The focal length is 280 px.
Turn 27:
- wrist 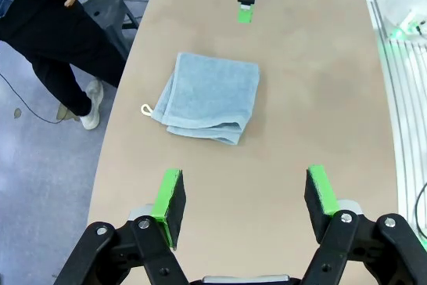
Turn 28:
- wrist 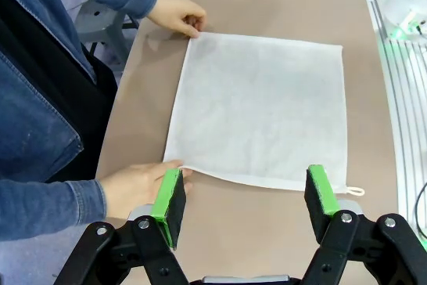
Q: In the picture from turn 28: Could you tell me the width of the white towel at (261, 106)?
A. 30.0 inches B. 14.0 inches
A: B. 14.0 inches
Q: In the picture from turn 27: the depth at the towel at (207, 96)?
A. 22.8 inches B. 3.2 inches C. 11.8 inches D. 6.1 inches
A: A. 22.8 inches
